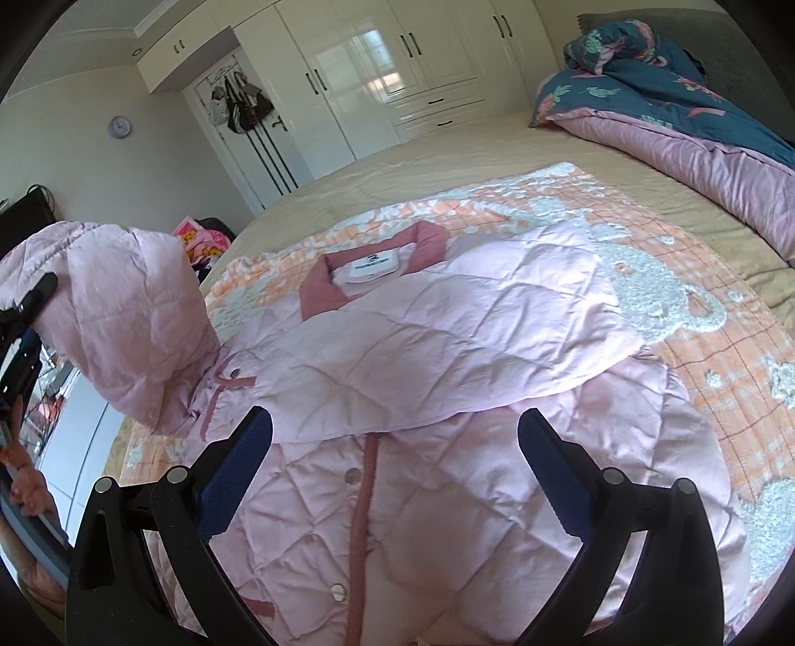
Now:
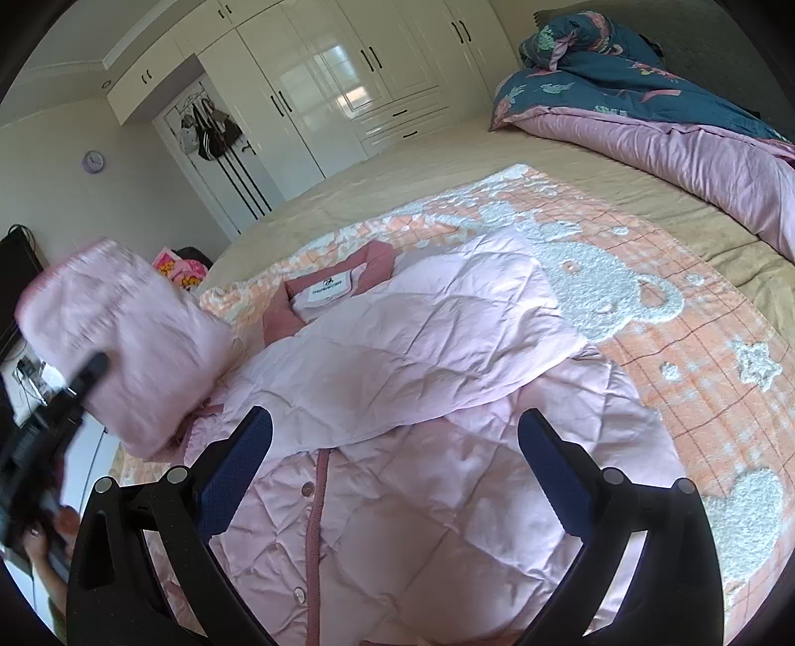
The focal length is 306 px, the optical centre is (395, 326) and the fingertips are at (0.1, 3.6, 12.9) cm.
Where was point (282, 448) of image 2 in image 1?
[327, 429]
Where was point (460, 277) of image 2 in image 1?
[526, 265]
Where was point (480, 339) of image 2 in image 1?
[550, 329]
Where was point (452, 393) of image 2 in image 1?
[523, 382]
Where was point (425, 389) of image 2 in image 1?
[494, 375]
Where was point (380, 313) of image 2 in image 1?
[441, 294]
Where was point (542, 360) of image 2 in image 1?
[609, 355]
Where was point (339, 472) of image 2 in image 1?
[392, 459]
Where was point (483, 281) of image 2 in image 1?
[550, 271]
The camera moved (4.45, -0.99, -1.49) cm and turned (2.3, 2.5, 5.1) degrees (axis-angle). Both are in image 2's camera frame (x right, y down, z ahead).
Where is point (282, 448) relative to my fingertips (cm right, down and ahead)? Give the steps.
Same point in image 1: (327, 429)
Lens distortion: too large to triangulate
Depth ~ 25.4 cm
Right of the camera ~ -10.5 cm
Down from the camera ~ 11.3 cm
From the fingertips = (right, down, depth) - fingertips = (-10.5, 11.3, 25.4) - (0.1, 3.6, 12.9) = (-10.6, 7.7, 12.5) cm
Between the fingers? no
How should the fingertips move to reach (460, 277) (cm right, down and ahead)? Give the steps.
Same point in image 1: (526, 265)
Lens distortion: too large to triangulate
Depth ~ 29.5 cm
Right of the camera ~ 6.4 cm
Down from the camera ~ -4.9 cm
From the fingertips = (right, down, depth) - fingertips = (6.4, -4.9, 29.5) - (0.1, 3.6, 12.9) = (6.3, -8.5, 16.6) cm
Between the fingers? no
